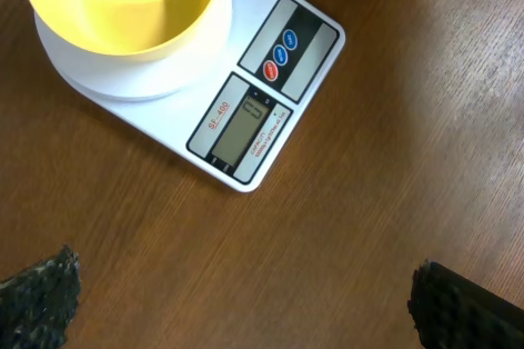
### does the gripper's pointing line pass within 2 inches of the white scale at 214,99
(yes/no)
yes

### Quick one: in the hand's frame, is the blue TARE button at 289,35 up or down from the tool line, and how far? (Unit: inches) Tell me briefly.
Go 1.2 inches up.

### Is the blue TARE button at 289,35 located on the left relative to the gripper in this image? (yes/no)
no

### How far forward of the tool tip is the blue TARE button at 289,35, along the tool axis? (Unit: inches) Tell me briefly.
Looks like 8.6 inches.

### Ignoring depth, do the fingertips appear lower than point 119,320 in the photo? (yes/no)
No.

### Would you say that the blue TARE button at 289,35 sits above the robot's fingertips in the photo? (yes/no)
Yes.

